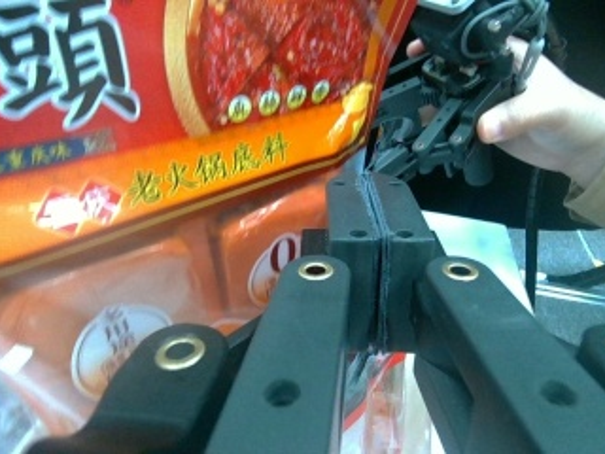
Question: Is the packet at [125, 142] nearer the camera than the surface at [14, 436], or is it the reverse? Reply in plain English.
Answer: Of the packet at [125, 142] and the surface at [14, 436], the one in front from the camera's view is the packet at [125, 142].

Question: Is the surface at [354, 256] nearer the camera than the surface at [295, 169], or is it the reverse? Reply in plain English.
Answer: Of the surface at [354, 256] and the surface at [295, 169], the lower depth value goes to the surface at [354, 256].

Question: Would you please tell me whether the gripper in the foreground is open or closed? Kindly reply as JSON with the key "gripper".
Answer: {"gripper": "closed"}

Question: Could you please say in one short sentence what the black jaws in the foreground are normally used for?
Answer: They are normally used for gripping and holding objects.

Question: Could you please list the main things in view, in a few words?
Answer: Food packaging, robot gripper, hand, another dark mechanical device, cable

